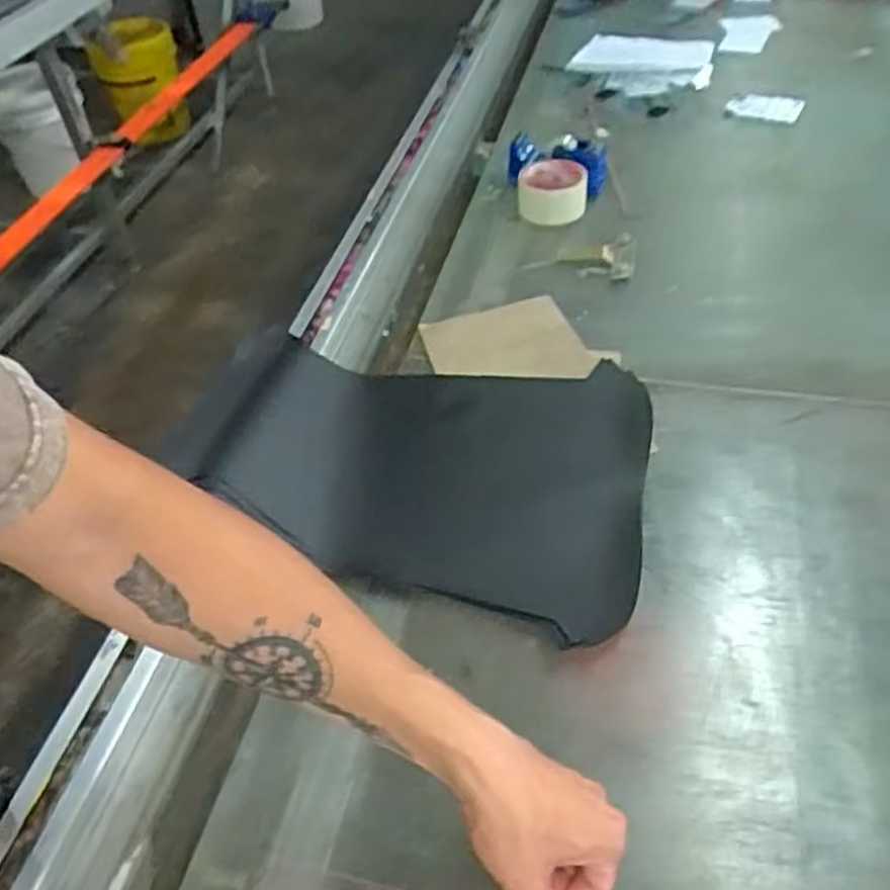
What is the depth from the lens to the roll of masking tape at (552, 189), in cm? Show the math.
Opposite edges: (517, 193), (587, 193)
Physical span across the view ≈ 8.6 cm
Span in the image = 587 - 517 = 70 px
Focal length ≈ 810 px
Depth = focal length · physical span / span in the image = 810 · 8.6 / 70 = 99.5 cm
